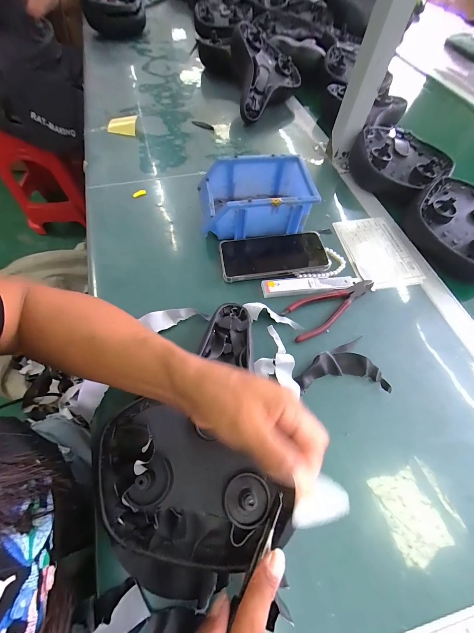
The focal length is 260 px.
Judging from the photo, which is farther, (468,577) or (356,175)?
(356,175)

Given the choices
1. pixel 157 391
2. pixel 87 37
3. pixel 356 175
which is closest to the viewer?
pixel 157 391

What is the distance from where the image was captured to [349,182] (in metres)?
0.566

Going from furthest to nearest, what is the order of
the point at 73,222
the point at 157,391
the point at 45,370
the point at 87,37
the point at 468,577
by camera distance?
the point at 73,222 → the point at 87,37 → the point at 45,370 → the point at 468,577 → the point at 157,391

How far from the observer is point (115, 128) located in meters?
0.613

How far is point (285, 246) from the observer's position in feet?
1.518

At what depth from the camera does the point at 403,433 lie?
0.307m

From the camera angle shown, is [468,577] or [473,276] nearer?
[468,577]

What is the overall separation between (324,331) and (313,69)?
869 millimetres

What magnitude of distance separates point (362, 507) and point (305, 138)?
2.214ft

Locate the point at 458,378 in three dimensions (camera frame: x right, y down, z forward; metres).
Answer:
(0.292, 0.081, 0.342)

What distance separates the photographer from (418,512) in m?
0.271

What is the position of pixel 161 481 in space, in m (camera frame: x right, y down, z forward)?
(-0.066, 0.144, 0.227)

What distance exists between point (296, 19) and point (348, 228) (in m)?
1.037

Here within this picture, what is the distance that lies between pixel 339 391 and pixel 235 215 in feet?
0.943

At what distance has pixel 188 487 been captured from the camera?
23.6 cm

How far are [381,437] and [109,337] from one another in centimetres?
31.6

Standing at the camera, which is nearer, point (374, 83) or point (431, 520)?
point (431, 520)

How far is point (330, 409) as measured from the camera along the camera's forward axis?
31.6 cm

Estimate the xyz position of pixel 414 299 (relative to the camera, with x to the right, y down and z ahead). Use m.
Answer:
(0.276, -0.026, 0.402)

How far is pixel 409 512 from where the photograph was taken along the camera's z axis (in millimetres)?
271

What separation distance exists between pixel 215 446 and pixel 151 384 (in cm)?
9.1

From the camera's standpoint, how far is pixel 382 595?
238mm
